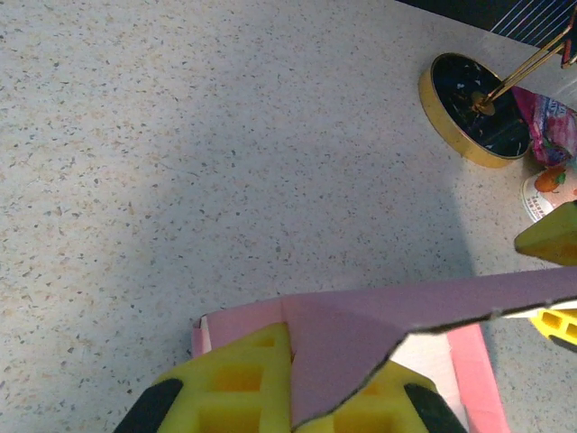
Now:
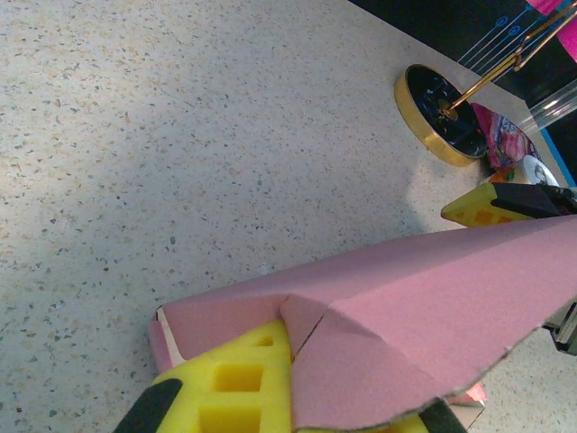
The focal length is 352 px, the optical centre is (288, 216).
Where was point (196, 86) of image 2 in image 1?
[199, 148]
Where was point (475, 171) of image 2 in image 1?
[518, 170]
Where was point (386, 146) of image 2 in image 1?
[414, 165]
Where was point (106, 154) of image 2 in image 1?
[114, 257]
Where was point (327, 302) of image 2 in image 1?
moved
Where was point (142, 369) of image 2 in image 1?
out of view
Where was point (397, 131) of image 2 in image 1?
[425, 142]
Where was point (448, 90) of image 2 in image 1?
[482, 77]
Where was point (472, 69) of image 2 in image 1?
[509, 35]
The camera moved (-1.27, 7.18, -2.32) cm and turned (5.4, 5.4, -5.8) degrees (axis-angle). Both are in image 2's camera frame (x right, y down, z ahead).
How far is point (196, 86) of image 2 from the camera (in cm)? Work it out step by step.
Same point in image 1: (199, 148)
Lens distortion: small
Corrected for the turn = (199, 148) rotated by (-5.4, -5.4, 5.8) degrees = (170, 170)
Disparity in y = 170 − 86 = 84 px
Pixels from centre = 170 − 216 = -46 px
Depth = (focal length × move down − pixels from centre × move ahead) / disparity = (352 × 7.18 − (-46) × (-2.32)) / 84 = (2527.36 − 106.72) / 84 = 2420.64 / 84 = 28.8 cm
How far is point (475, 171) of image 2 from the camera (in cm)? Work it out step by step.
Same point in image 1: (518, 170)
Lens distortion: small
Corrected for the turn = (518, 170) rotated by (-5.4, -5.4, 5.8) degrees = (474, 225)
Disparity in y = 225 − 171 = 54 px
Pixels from centre = 225 − 216 = 9 px
Depth = (focal length × move down − pixels from centre × move ahead) / disparity = (352 × 7.18 − 9 × (-2.32)) / 54 = (2527.36 − (-20.88)) / 54 = 2548.24 / 54 = 47.2 cm
